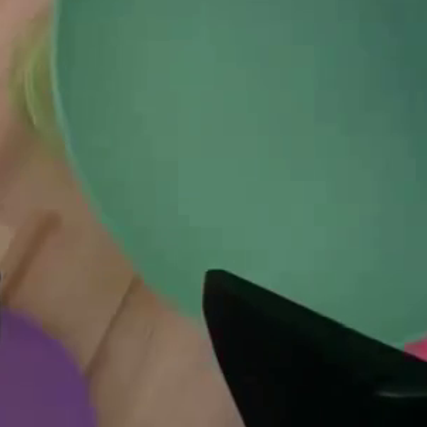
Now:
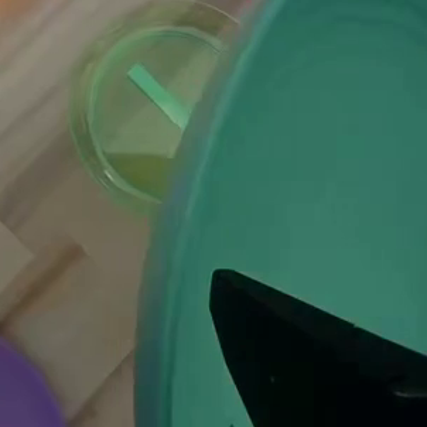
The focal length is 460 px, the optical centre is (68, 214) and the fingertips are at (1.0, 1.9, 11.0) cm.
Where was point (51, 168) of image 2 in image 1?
[12, 156]
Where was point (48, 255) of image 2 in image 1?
[28, 228]
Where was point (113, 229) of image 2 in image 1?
[80, 193]
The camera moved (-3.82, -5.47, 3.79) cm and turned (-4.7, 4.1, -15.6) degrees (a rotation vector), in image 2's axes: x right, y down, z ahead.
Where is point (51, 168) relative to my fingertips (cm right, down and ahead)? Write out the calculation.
Match in image 1: (12, 156)
Lens distortion: small
Without the rotation = (12, 156) rotated by (4.7, -4.1, 15.6) degrees = (1, 99)
Shift in y = 99 - 168 = -69 px
Pixels from centre = 99 - 214 = -115 px
Depth = (focal length * move down - pixels from centre * move ahead) / shift = (460 * (-5.47) - (-115) * 3.79) / (-69) = (-2516.2 - (-435.85)) / (-69) = -2080.35 / (-69) = 30.1 cm
Right of the camera = (x - centre x) * depth / focal length = (51 - 68) * 30.1 / 460 = -1.1 cm
Down from the camera = (y - centre y) * depth / focal length = (168 - 214) * 30.1 / 460 = -3.0 cm
From the fingertips = (right, down, depth) - fingertips = (-1.1, -3.0, 30.1) - (1.0, 1.9, 11.0) = (-2.1, -4.9, 19.1) cm
Between the fingers? no
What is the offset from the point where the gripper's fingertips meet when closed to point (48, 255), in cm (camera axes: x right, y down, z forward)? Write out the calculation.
Match in image 1: (28, 228)
Lens distortion: small
Without the rotation = (28, 228) rotated by (4.7, -4.1, 15.6) degrees = (-2, 175)
Shift in y = 175 - 255 = -80 px
Pixels from centre = 175 - 214 = -39 px
Depth = (focal length * move down - pixels from centre * move ahead) / shift = (460 * (-5.47) - (-39) * 3.79) / (-80) = (-2516.2 - (-147.81)) / (-80) = -2368.39 / (-80) = 29.6 cm
Right of the camera = (x - centre x) * depth / focal length = (48 - 68) * 29.6 / 460 = -1.3 cm
Down from the camera = (y - centre y) * depth / focal length = (255 - 214) * 29.6 / 460 = 2.6 cm
From the fingertips = (right, down, depth) - fingertips = (-1.3, 2.6, 29.6) - (1.0, 1.9, 11.0) = (-2.3, 0.7, 18.6) cm
Between the fingers? no
